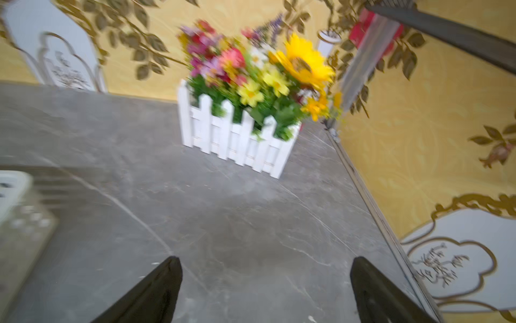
Prompt: The white picket-fence flower box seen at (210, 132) sits on which side of the fingers, left or right?
Response: Left.

Prompt: how far in front of the tool tip is the white picket-fence flower box, along the approach
Use centimeters.
Response: 25.8 cm.

